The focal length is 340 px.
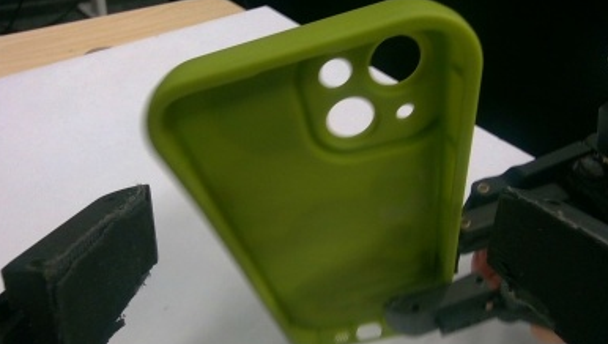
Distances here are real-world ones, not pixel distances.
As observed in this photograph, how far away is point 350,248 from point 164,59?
0.306m

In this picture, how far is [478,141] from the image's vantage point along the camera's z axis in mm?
411

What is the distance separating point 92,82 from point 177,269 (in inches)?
7.80

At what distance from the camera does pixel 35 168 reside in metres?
0.225

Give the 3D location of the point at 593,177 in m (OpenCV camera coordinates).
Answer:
(0.125, 0.002, 0.152)

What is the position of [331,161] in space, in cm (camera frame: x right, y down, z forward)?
(0.9, -0.3, 11.1)

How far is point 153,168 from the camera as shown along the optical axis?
9.99 inches

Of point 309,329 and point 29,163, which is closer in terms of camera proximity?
point 309,329

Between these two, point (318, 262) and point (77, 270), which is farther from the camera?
point (318, 262)

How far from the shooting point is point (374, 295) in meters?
0.154

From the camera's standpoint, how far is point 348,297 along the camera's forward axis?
0.153 m

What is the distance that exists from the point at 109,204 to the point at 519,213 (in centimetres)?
9.3

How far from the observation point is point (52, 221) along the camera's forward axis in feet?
0.671

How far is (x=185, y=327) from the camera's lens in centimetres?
18.6

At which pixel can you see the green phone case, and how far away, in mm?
(336,199), 120 mm

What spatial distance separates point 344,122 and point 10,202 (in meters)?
0.283

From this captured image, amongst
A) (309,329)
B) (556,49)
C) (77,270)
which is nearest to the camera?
(77,270)

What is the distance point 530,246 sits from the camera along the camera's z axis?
7.7 centimetres
